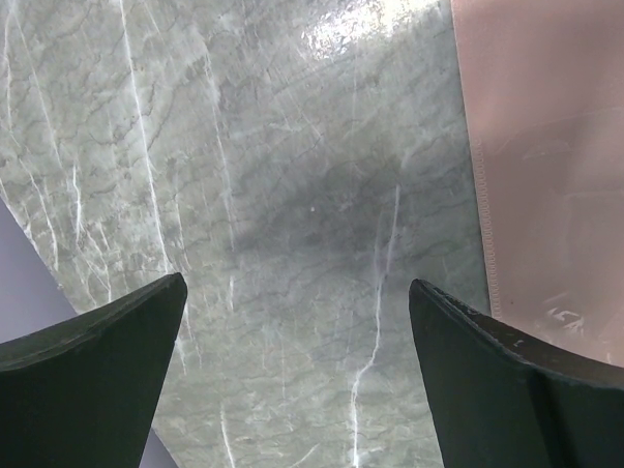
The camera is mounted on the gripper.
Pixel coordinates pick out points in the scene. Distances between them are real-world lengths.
[INFO] point (327, 257) → point (555, 217) length: 8.3 cm
[INFO] point (546, 293) → point (63, 162) length: 21.4 cm
[INFO] point (415, 466) → point (436, 449) length: 1.8 cm
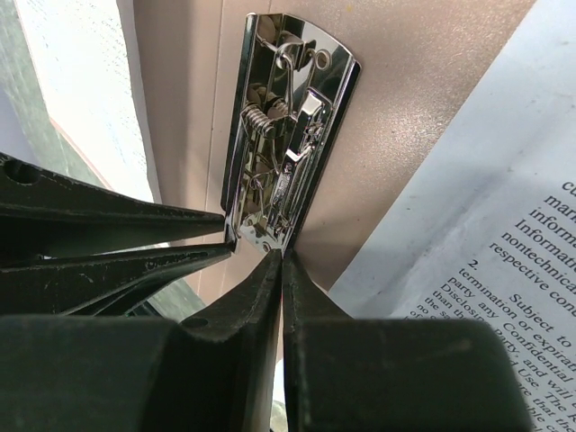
[INFO] point (372, 182) → point (190, 135) length: 9.7 cm
[INFO] point (80, 86) → point (135, 271) length: 18.8 cm
[INFO] point (452, 68) → point (518, 131) length: 1.9 cm
